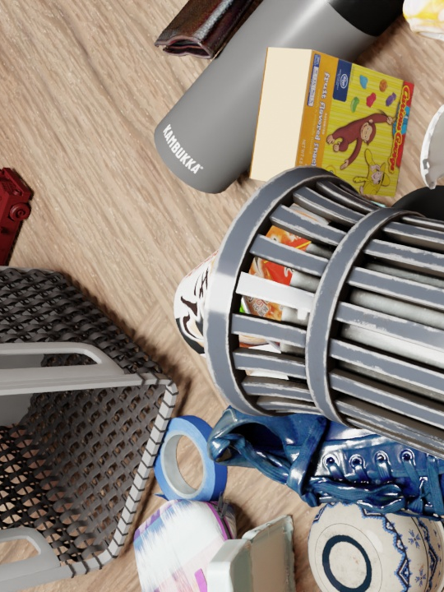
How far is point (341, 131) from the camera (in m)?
0.533
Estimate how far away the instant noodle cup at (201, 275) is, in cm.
62.5
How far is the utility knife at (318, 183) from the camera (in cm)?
63.7
